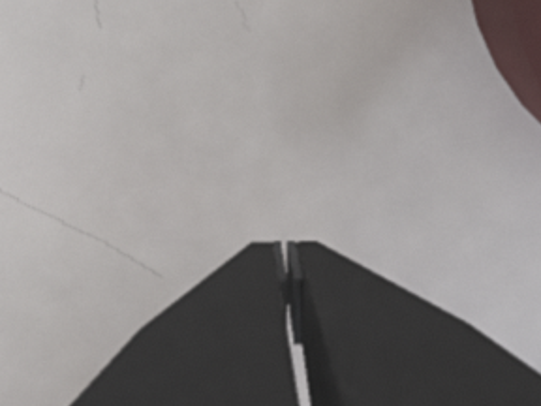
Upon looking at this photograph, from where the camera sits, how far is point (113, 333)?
16.6 cm

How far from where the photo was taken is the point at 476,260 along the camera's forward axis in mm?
162

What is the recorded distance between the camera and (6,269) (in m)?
0.161

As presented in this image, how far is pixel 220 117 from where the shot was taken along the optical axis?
0.151m

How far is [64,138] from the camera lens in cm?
15.1
